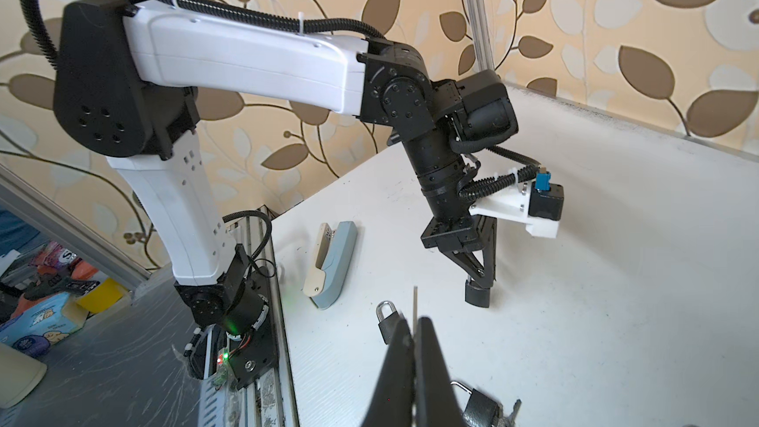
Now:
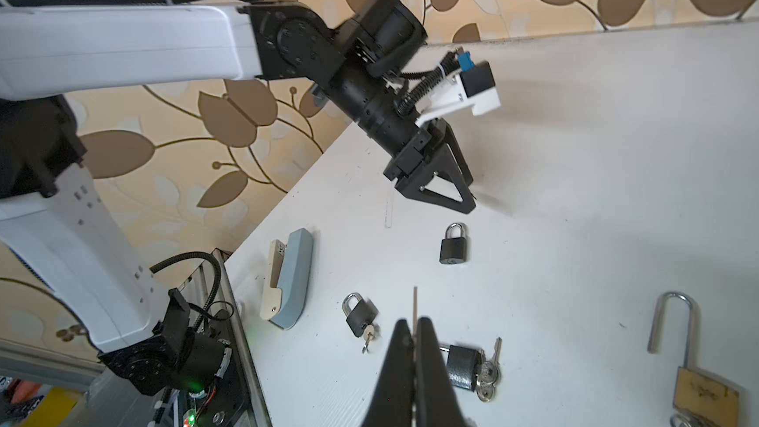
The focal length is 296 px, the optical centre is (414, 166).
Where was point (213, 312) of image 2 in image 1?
[256, 266]
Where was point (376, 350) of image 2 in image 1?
hidden
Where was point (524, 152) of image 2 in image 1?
[579, 231]
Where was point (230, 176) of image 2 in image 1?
[295, 146]
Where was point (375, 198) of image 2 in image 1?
[419, 218]
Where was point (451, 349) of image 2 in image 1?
[473, 392]
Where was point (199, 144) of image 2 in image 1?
[278, 112]
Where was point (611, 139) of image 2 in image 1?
[670, 253]
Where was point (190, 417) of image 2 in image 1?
[225, 354]
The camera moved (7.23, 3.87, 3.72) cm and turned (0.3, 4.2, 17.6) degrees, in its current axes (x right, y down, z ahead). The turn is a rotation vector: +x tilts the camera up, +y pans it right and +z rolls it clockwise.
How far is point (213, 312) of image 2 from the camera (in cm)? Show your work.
Same point in image 1: (256, 266)
Lens distortion: small, but non-square pixels can throw off triangulation
Depth ~ 53.8 cm
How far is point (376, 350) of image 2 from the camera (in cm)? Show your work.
Same point in image 1: hidden, so can't triangulate
Depth ~ 34.4 cm
